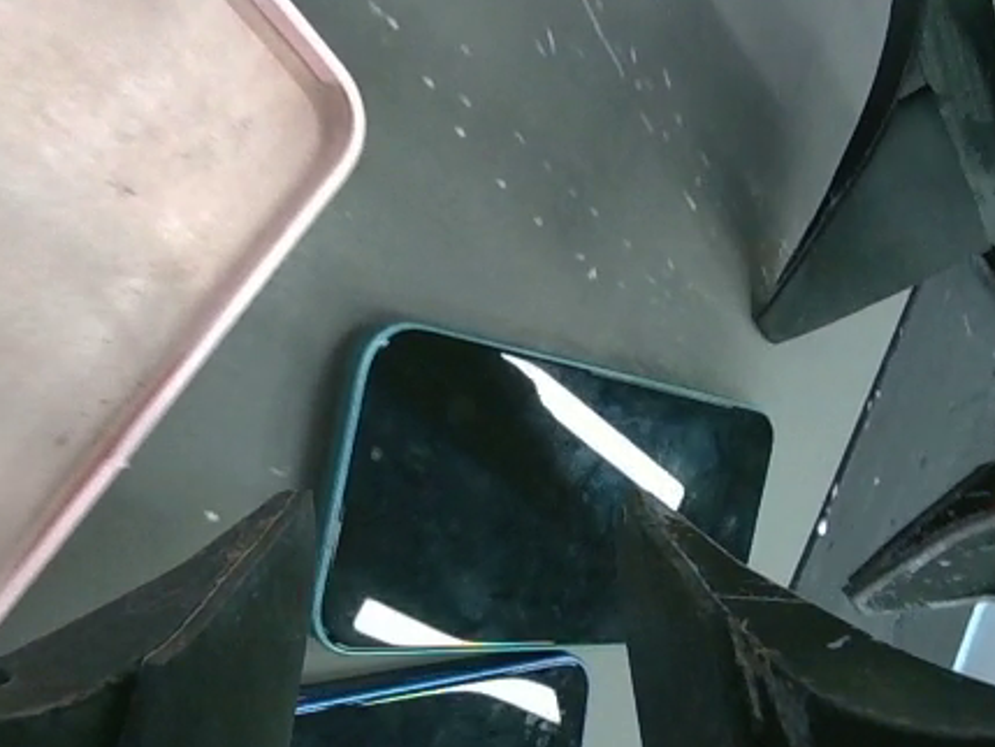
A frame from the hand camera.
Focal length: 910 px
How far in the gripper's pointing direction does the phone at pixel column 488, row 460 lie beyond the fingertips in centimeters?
About 4.0 centimetres.

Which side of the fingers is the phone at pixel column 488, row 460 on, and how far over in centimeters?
Right: 0.6 centimetres.

